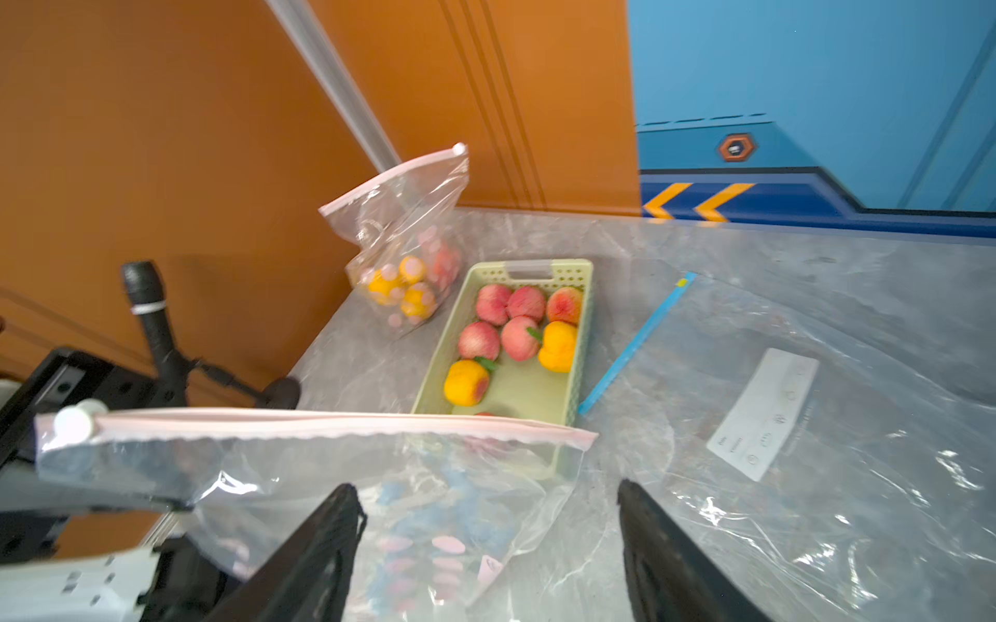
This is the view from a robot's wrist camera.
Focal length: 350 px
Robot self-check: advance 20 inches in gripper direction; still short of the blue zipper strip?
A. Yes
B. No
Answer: B. No
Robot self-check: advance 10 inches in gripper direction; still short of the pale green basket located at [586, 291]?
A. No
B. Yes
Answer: B. Yes
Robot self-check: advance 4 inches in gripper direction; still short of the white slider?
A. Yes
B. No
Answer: B. No
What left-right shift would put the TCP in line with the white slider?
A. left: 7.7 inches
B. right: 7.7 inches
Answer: A. left: 7.7 inches
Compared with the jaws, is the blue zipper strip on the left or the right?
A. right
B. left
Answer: A. right
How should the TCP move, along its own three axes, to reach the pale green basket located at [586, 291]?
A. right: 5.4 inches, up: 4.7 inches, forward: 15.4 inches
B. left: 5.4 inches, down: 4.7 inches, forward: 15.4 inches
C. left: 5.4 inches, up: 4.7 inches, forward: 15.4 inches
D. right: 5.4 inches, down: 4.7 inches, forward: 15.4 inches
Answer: D. right: 5.4 inches, down: 4.7 inches, forward: 15.4 inches
